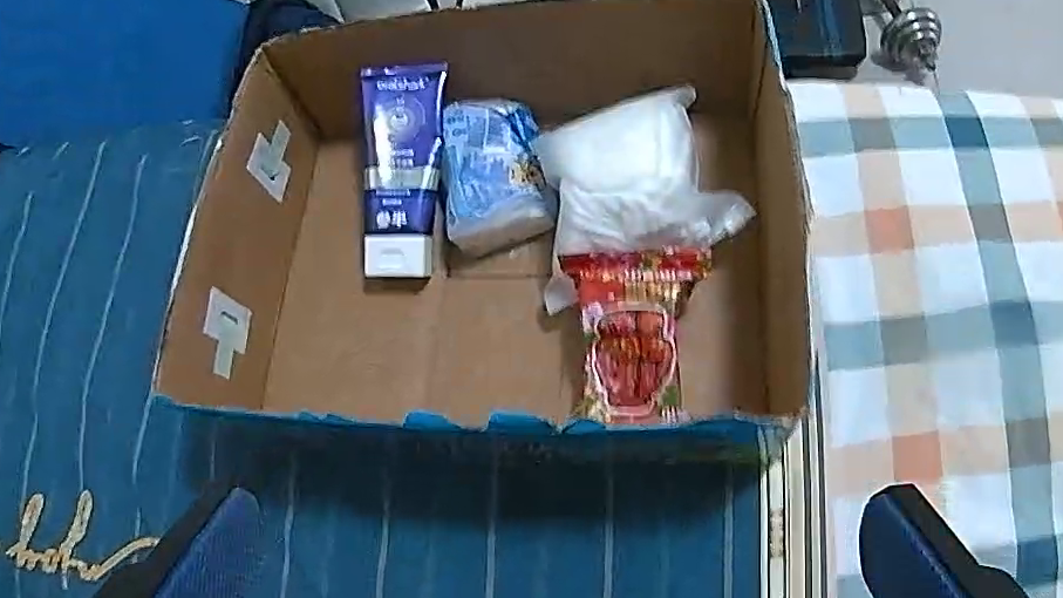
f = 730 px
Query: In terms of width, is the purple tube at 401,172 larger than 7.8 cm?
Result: no
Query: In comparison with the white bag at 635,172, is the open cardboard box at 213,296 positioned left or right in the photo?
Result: left
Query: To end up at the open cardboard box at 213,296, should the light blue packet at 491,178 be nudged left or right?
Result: left
